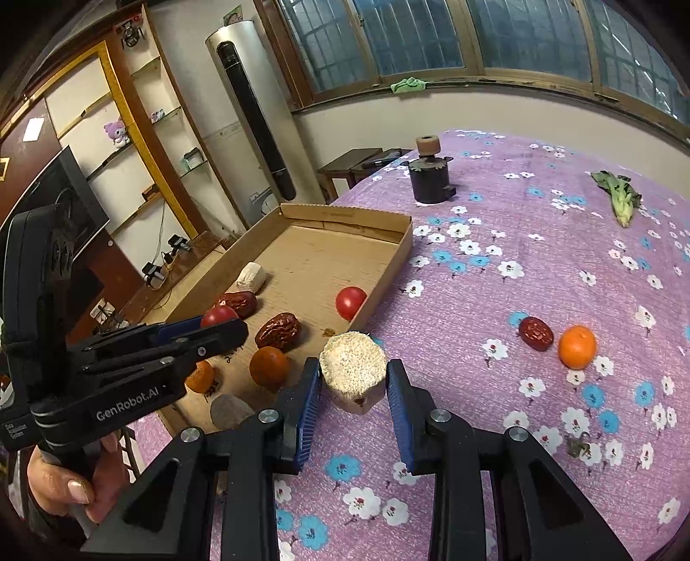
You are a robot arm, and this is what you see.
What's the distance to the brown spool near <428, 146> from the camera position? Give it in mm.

307 mm

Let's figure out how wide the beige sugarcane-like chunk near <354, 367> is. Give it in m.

0.03 m

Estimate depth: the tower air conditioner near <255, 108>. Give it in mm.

1318 mm

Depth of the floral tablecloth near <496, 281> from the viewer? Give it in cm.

23 cm

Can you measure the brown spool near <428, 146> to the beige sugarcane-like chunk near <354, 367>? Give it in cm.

32 cm

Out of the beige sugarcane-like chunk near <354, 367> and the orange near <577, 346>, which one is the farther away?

the orange

